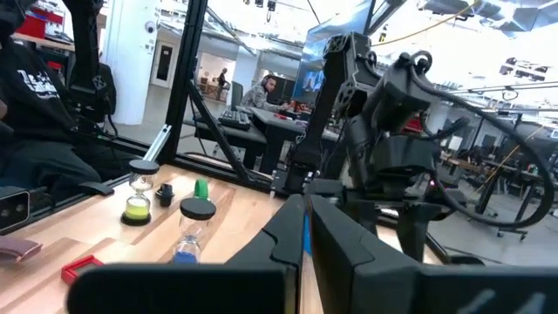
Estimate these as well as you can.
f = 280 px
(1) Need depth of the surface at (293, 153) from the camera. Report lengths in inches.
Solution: 28.9 inches
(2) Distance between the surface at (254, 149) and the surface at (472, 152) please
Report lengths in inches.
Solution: 159.6 inches
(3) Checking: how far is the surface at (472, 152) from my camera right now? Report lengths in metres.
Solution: 4.087 metres
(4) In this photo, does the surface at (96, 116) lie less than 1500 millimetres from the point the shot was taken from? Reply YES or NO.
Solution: YES
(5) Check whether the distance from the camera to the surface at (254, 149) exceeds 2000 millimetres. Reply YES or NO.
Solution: NO
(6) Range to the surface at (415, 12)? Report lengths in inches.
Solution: 146.1 inches
